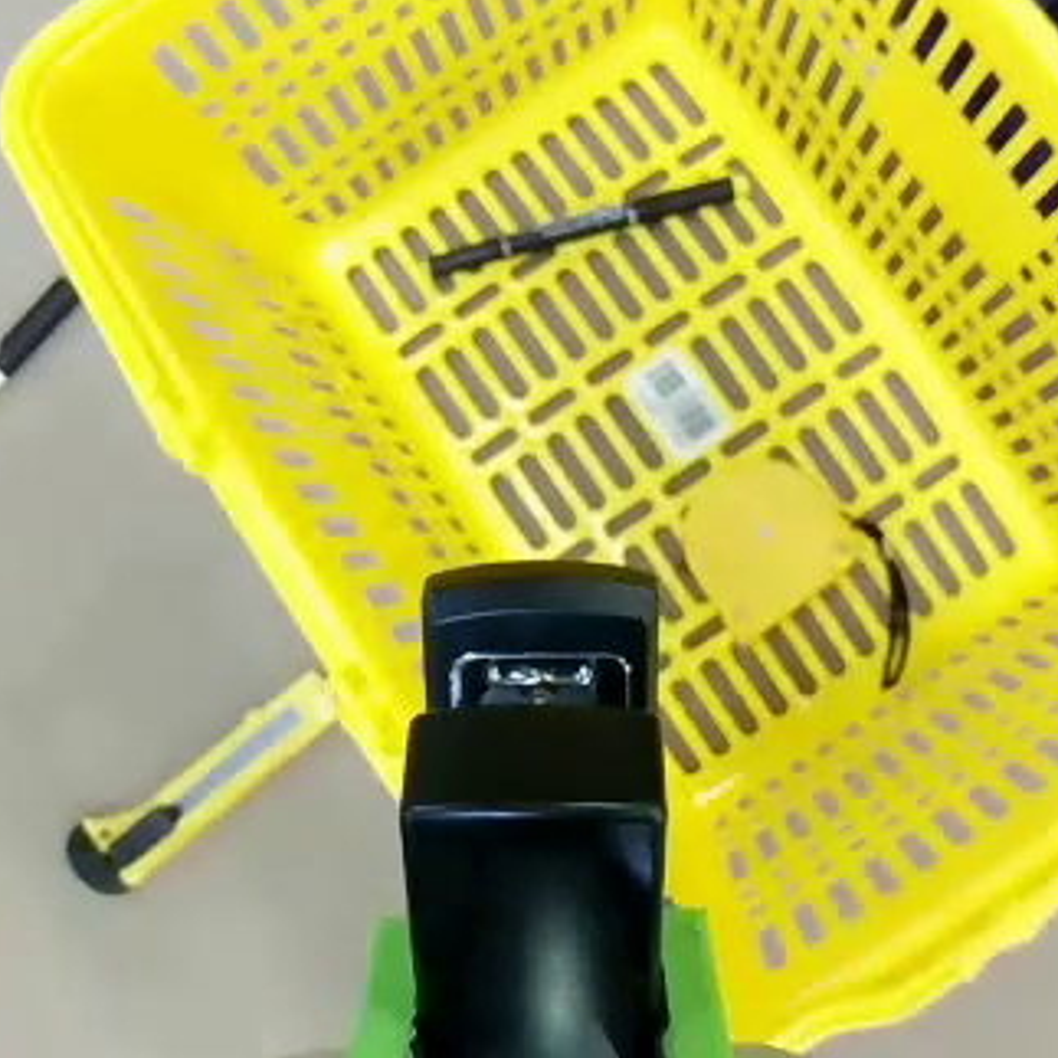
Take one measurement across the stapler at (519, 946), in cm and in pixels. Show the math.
Real size ≈ 2.5 cm
Edge pixels: (415, 948), (664, 945)
Size in the image = √((664 − 415)² + (948 − 945)²) = 249 px
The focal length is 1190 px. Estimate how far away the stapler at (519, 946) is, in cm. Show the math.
Depth = focal length × real size ÷ size in the image = 1190 × 2.5 ÷ 249 = 11.9 cm
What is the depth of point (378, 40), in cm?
37.2
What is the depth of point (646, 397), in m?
0.46
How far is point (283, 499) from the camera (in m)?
0.30
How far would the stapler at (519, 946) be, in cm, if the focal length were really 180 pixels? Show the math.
Depth = focal length × real size ÷ size in the image = 180 × 2.5 ÷ 249 = 1.8 cm
